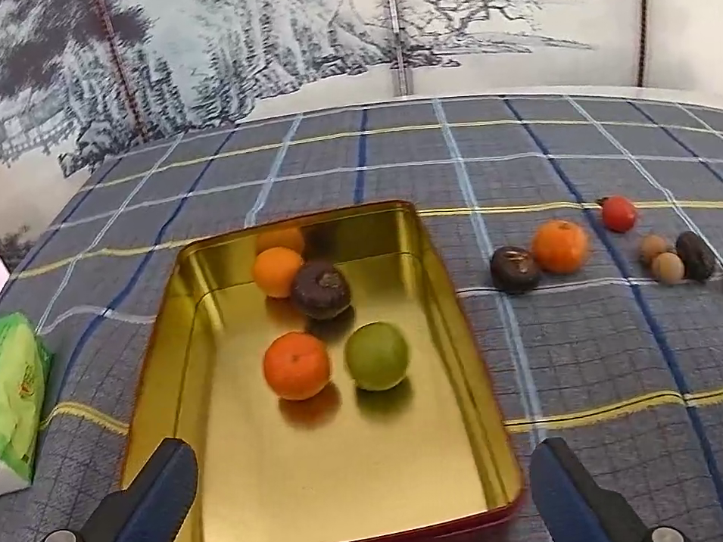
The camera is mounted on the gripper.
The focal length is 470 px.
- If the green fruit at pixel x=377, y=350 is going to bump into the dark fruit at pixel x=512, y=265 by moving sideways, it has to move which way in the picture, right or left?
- Right
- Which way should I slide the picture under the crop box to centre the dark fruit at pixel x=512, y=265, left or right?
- Left
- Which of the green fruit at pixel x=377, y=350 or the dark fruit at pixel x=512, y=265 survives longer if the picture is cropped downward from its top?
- The green fruit
